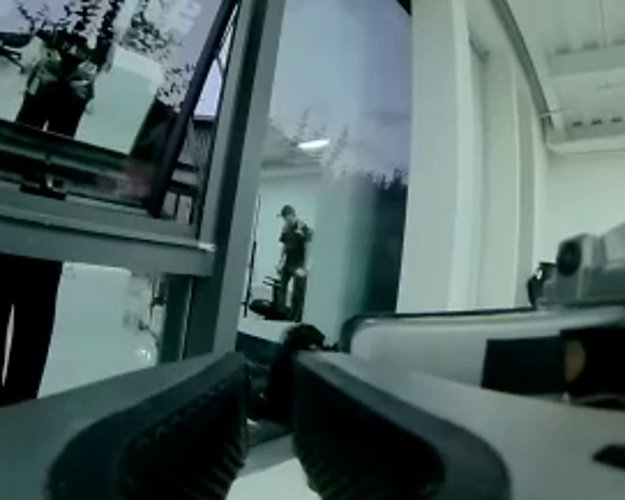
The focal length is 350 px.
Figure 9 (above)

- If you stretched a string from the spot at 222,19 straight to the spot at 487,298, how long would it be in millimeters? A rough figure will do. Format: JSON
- {"result_mm": 2074}
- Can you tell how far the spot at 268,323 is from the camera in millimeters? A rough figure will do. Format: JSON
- {"result_mm": 1137}
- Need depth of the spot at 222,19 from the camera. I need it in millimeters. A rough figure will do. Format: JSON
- {"result_mm": 749}
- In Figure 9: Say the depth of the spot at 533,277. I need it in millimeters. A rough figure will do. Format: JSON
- {"result_mm": 2437}
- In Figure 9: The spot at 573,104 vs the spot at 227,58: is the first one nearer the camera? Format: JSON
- {"result": false}
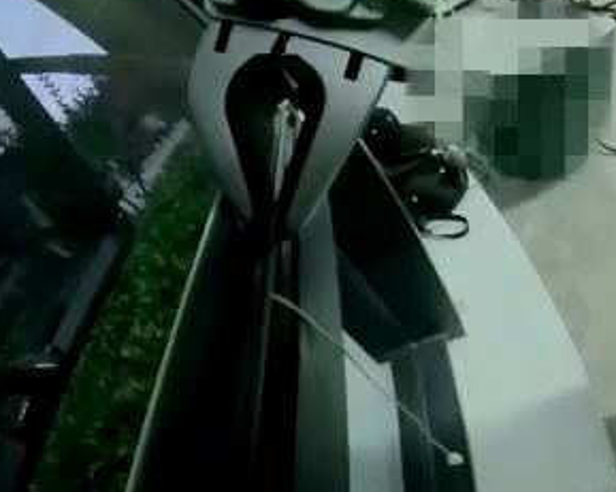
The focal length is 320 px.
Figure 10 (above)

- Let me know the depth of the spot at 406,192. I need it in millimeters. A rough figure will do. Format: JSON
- {"result_mm": 1013}
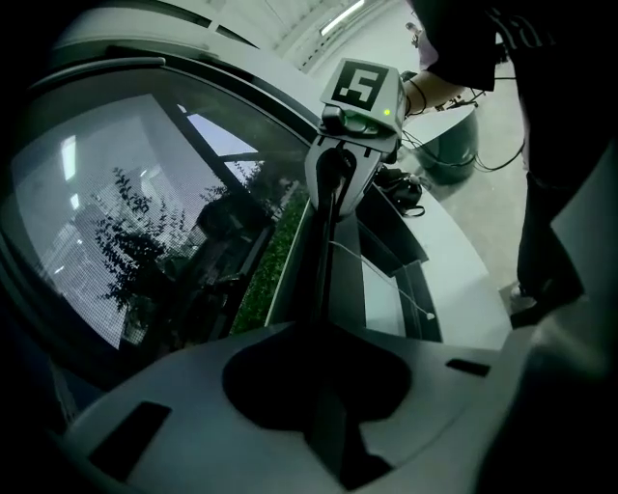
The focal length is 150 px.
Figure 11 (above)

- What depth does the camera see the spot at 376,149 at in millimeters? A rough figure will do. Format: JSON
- {"result_mm": 148}
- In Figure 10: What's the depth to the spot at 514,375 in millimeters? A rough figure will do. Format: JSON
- {"result_mm": 638}
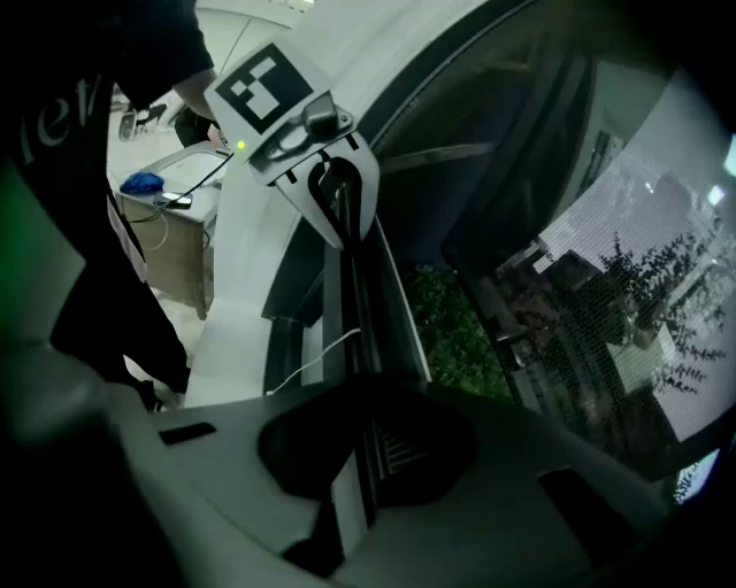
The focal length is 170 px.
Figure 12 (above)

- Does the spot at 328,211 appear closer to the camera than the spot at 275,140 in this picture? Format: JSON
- {"result": false}
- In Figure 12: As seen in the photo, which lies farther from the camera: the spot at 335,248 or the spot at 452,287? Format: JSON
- {"result": "spot at 452,287"}
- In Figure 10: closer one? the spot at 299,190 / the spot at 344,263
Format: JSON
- {"result": "spot at 299,190"}
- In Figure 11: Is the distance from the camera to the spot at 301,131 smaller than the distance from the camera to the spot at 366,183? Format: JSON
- {"result": false}
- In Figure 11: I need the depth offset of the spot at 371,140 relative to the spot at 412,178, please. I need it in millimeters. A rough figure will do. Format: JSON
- {"result_mm": -630}
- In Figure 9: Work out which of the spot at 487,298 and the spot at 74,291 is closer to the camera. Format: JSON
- {"result": "spot at 74,291"}
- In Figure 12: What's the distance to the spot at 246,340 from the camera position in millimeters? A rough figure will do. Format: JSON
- {"result_mm": 641}
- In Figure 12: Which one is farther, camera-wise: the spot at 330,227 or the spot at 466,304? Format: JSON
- {"result": "spot at 466,304"}
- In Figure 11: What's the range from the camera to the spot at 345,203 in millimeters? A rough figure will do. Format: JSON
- {"result_mm": 180}
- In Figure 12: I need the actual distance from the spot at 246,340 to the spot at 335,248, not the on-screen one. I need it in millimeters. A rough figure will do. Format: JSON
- {"result_mm": 719}
